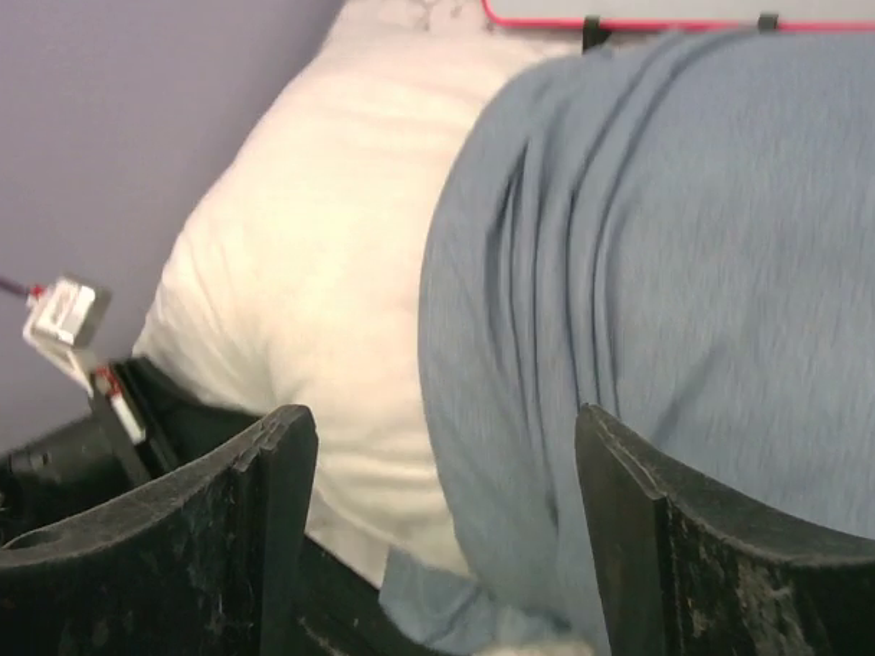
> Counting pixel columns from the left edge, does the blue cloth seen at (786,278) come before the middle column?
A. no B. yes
A
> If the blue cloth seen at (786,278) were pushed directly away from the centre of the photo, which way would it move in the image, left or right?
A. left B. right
B
